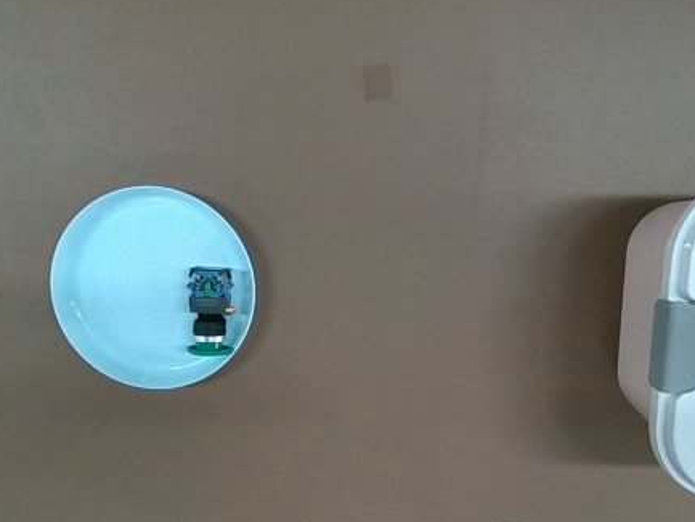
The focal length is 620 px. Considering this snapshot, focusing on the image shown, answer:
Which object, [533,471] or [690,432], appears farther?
[533,471]

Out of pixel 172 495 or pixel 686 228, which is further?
pixel 172 495

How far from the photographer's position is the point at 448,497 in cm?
59.4

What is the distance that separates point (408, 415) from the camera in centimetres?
58.6

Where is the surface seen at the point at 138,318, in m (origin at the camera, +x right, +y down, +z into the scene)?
(-0.194, 0.054, 0.578)

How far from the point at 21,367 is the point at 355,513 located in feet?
1.15

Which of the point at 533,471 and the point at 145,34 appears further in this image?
the point at 533,471

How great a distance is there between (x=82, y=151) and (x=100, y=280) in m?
0.12

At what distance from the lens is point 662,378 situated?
425 millimetres

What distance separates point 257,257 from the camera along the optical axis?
1.877 ft

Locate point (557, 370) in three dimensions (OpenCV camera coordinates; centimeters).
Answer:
(19.9, 10.3, 57.9)

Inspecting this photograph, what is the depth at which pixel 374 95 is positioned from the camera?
1.823 feet

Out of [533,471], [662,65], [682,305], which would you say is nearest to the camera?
[682,305]

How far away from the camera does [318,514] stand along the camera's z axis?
0.60 metres

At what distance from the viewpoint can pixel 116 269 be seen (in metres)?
0.57

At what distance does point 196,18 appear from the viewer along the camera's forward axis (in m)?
0.55

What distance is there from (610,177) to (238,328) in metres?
0.36

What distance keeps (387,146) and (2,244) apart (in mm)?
363

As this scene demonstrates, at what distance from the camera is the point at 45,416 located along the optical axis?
591mm

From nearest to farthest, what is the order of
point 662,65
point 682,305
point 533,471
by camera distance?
point 682,305 → point 662,65 → point 533,471

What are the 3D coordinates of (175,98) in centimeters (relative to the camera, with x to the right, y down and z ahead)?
(-15.1, -14.2, 55.8)

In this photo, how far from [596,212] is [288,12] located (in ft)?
1.06

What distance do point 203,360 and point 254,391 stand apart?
5.6 centimetres
